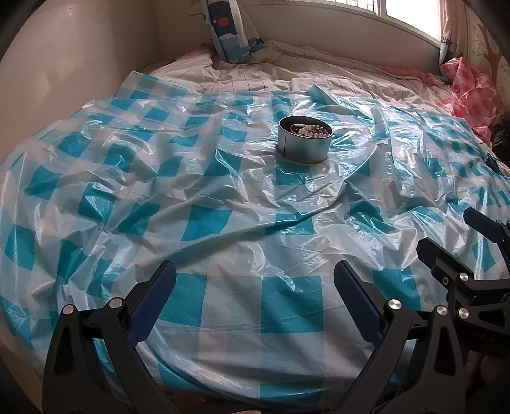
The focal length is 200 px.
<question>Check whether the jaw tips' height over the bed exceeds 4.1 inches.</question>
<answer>Nope</answer>
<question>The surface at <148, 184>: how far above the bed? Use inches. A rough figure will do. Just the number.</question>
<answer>0</answer>
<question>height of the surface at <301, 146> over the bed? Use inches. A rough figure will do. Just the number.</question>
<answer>1</answer>
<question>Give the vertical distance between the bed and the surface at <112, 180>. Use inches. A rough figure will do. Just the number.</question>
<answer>1</answer>
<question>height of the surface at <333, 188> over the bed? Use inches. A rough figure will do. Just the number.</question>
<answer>0</answer>
